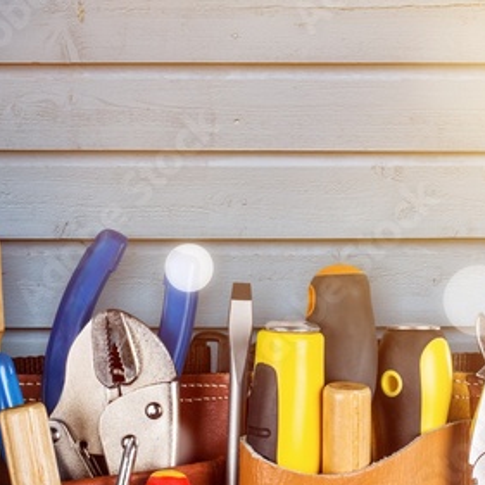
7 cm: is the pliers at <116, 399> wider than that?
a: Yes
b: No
b
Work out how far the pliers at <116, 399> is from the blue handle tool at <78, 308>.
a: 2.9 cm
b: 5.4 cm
b
